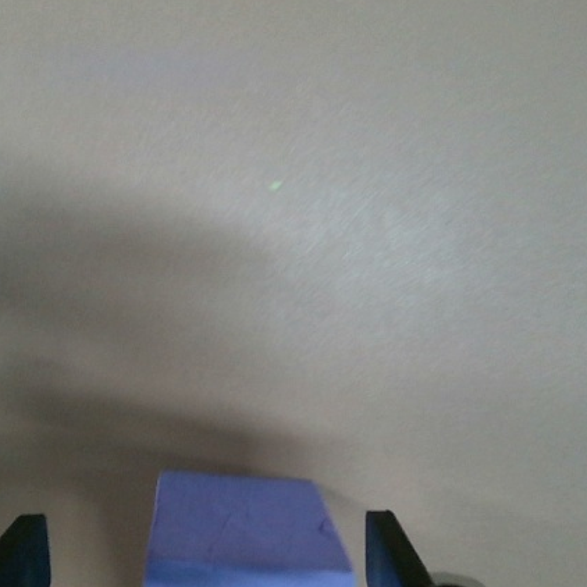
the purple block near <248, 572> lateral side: right
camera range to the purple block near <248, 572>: 14.6 centimeters
